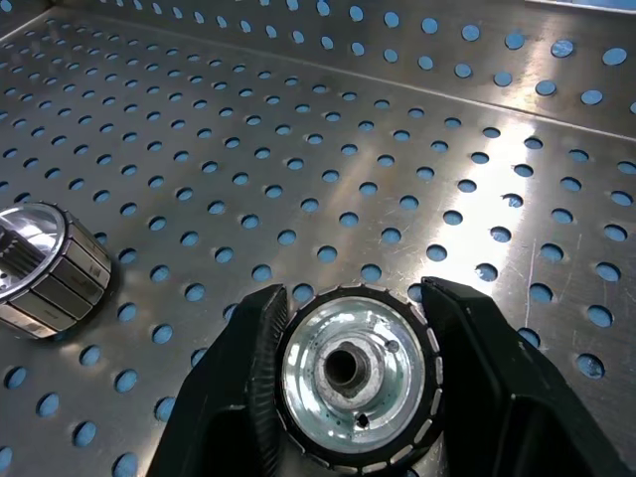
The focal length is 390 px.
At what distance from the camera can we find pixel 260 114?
0.18m

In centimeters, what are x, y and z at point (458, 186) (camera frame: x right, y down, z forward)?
(5.3, -2.1, 14.9)

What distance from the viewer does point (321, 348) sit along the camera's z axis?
0.303 feet

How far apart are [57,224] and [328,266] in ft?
0.28

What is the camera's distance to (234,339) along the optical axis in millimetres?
81

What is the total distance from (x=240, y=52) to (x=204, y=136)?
0.07 m

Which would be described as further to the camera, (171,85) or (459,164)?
(171,85)

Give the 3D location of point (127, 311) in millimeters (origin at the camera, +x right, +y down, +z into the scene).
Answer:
(-64, 23, 131)

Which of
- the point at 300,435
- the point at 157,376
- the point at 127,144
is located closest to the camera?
the point at 300,435

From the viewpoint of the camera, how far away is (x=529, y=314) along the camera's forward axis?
117 mm

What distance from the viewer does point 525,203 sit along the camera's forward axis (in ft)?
0.46

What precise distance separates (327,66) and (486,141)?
3.52 inches

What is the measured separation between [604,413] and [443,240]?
6.4 centimetres

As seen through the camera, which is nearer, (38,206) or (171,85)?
(38,206)

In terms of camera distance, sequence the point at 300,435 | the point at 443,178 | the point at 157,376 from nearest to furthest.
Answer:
the point at 300,435
the point at 157,376
the point at 443,178

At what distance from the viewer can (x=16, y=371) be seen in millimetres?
123

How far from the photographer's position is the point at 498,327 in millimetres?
76

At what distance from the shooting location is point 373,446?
77 millimetres

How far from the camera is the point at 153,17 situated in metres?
0.23

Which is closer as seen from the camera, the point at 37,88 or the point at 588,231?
the point at 588,231

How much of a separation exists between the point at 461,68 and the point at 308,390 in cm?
15.2

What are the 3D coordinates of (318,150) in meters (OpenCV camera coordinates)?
(0.000, -0.038, 0.165)

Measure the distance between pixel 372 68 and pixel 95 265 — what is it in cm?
14.8
